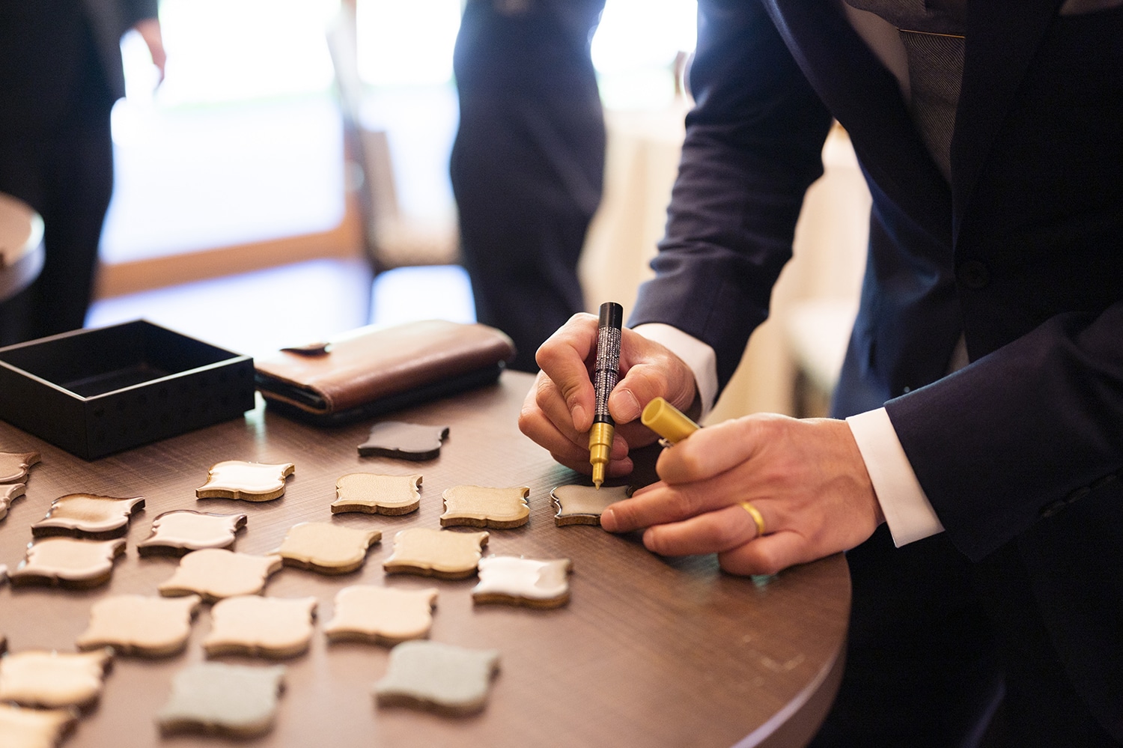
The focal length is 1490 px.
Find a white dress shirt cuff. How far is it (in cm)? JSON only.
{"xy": [893, 478], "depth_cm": 85.8}
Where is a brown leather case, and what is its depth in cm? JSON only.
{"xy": [382, 370], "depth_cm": 101.9}
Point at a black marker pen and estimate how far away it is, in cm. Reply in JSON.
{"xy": [604, 388], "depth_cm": 92.0}
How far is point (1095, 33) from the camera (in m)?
0.86
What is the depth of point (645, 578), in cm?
81.4
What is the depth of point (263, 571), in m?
0.80
